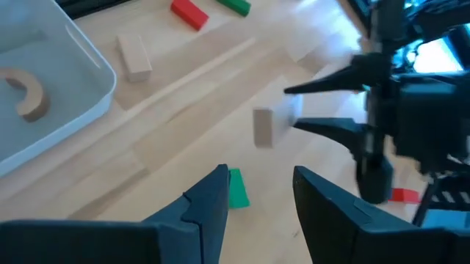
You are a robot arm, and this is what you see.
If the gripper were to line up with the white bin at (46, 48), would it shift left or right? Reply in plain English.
Compared with the jaws, the white bin at (46, 48) is off to the left.
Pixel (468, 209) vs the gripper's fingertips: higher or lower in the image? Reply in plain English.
Pixel (468, 209) is lower in the image.
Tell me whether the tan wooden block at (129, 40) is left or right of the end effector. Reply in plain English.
In this image, the tan wooden block at (129, 40) sits on the gripper's left.
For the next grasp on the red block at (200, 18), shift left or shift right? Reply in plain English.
To line up with the red block at (200, 18), the gripper must shift left.
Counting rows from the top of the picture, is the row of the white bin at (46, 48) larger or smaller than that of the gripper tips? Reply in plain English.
The row number is smaller for the white bin at (46, 48).
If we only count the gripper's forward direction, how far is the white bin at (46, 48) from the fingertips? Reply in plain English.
The approach-axis offset between the TCP and the white bin at (46, 48) is 22.8 centimeters.
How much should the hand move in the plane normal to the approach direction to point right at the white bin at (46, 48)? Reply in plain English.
The alignment correction needed for the white bin at (46, 48) in the gripper frame is 25.8 centimeters left and 5.7 centimeters up.
